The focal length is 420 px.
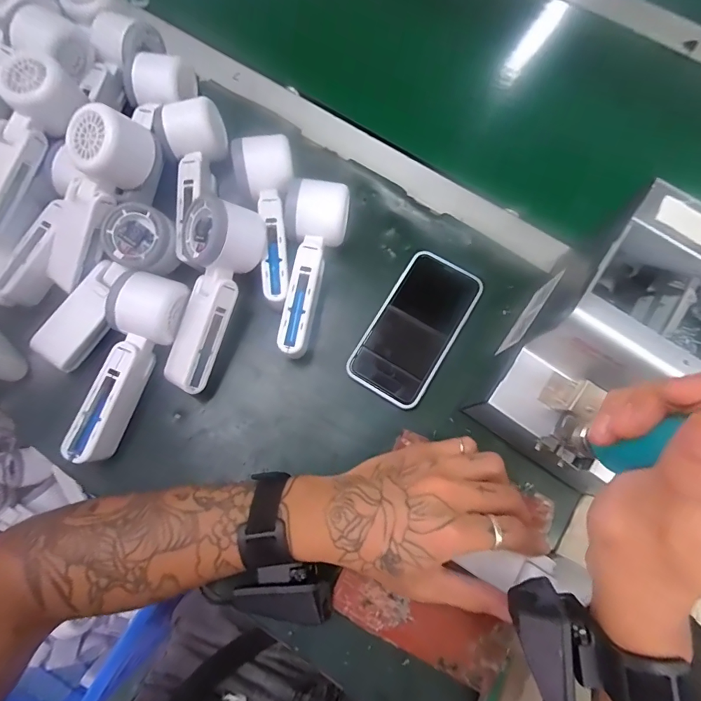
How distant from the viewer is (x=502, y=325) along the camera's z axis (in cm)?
40.7

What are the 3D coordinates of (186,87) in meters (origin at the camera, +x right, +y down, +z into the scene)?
(-0.171, -0.274, 0.434)

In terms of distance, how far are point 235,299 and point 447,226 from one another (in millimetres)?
223

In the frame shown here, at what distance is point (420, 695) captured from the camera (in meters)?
0.340

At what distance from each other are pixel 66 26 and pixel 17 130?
0.488 ft

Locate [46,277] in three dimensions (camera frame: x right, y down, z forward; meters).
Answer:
(-0.287, -0.070, 0.397)

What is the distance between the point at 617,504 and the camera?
0.660 ft

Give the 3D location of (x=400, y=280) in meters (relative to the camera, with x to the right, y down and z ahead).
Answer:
(0.049, -0.069, 0.414)

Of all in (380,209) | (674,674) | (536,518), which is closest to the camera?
(674,674)

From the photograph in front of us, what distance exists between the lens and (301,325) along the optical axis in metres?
0.369

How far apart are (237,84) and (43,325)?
0.323 metres

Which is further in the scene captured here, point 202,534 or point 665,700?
point 202,534

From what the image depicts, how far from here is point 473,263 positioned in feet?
1.380

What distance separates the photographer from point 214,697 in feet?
1.392

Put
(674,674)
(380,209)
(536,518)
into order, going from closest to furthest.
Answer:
(674,674)
(536,518)
(380,209)

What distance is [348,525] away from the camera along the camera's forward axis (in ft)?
0.950

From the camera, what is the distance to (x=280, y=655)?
45.6 centimetres

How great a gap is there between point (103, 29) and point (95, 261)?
0.246m

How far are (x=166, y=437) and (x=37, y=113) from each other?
30.8 cm

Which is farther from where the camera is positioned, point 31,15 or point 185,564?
point 31,15

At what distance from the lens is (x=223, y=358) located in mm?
399

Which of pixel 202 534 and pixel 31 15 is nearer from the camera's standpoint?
pixel 202 534

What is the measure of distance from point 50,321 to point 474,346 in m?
0.386
